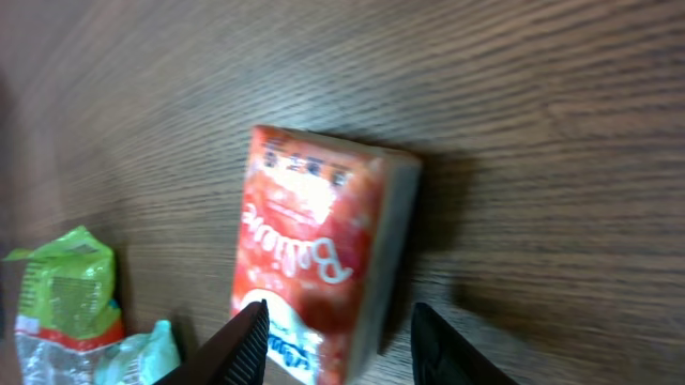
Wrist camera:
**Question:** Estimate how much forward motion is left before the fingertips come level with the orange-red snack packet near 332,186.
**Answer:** 11 millimetres.

